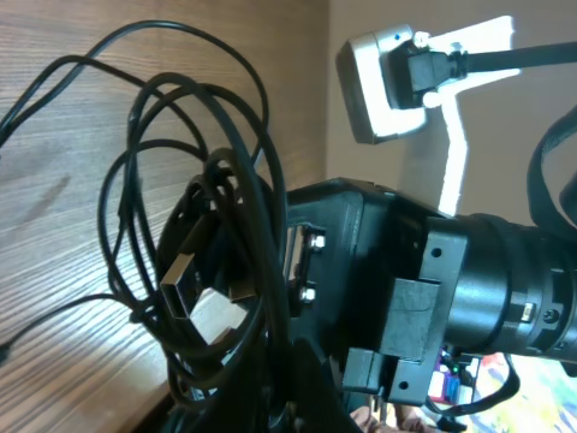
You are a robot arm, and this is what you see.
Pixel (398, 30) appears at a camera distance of 5.6 inches.
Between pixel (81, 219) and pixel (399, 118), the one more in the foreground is pixel (399, 118).
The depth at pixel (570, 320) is 5.9 inches.
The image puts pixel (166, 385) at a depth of 18.2 inches.
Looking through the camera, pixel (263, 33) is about 21.4 inches away.
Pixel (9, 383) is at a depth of 11.4 inches.
